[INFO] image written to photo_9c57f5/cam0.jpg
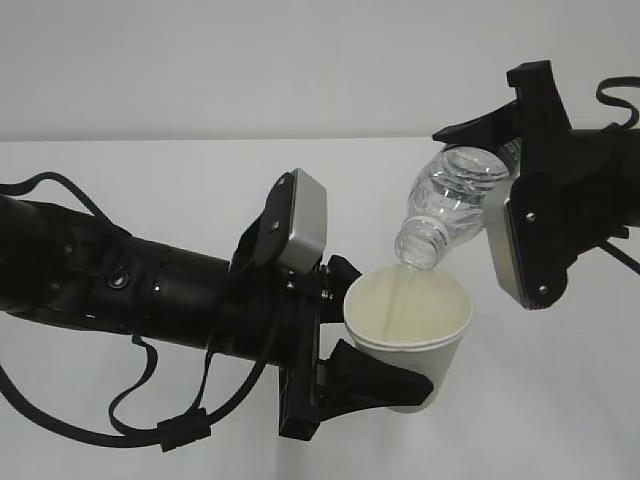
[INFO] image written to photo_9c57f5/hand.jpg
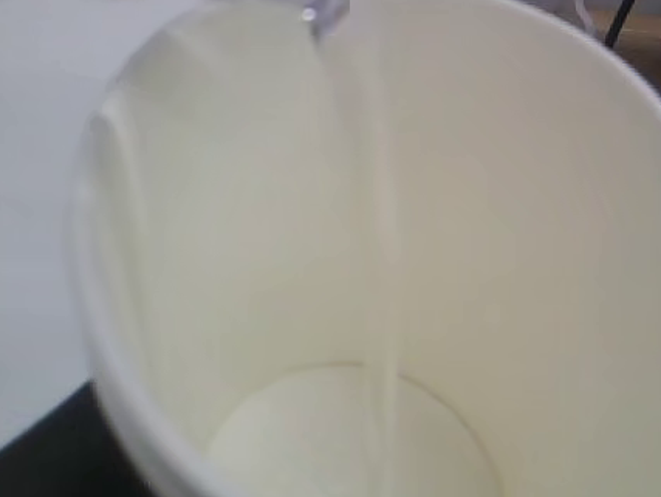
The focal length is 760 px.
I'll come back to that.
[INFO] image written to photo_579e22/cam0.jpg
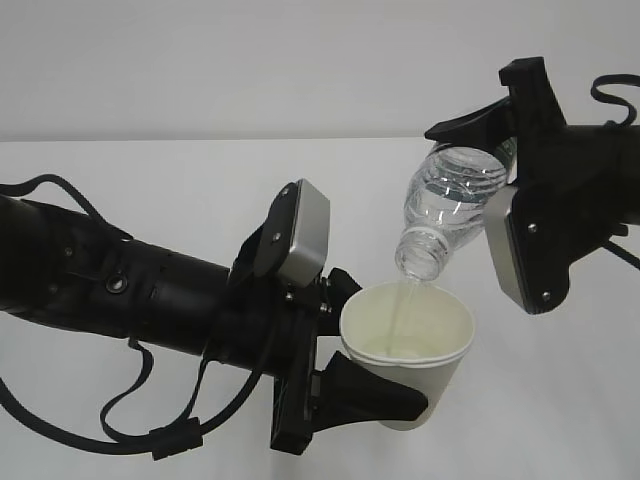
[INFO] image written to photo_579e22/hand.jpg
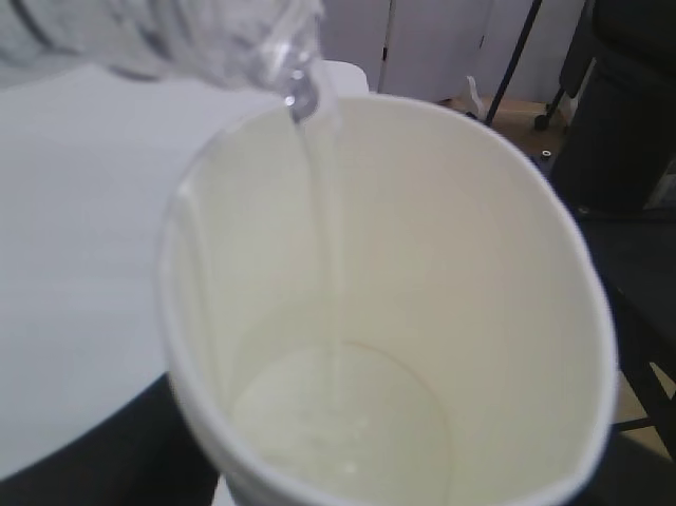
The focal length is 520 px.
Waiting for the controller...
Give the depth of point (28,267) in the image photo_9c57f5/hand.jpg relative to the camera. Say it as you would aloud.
Thirteen inches.
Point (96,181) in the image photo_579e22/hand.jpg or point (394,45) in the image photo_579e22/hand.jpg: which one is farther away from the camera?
Point (394,45) in the image photo_579e22/hand.jpg.
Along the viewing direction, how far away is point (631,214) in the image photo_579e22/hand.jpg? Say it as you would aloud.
Fifteen inches.
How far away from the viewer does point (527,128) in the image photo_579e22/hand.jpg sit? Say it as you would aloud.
Eighty-four inches.
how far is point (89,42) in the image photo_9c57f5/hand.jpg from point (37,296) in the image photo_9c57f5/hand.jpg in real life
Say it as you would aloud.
Eight inches.
